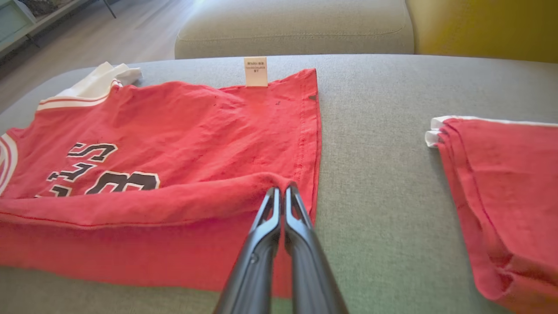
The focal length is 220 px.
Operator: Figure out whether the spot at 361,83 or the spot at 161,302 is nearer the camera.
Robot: The spot at 161,302 is closer to the camera.
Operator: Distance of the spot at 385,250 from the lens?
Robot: Looks like 14.6 centimeters.
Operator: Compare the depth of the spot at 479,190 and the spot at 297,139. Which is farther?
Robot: That would be the spot at 297,139.
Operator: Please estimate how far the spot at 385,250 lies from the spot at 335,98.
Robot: Straight line: 16.5 centimeters.
